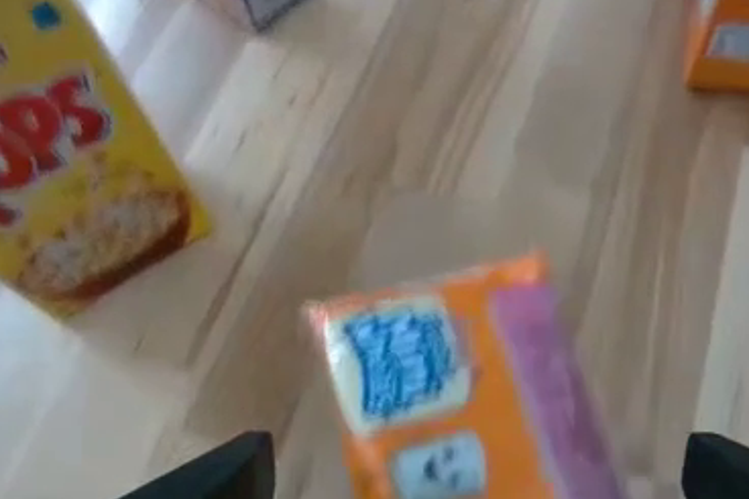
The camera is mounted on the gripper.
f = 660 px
1. fingers to the orange box @ [485, 485] how far
A) 15 mm
B) 30 mm
C) 61 mm
A
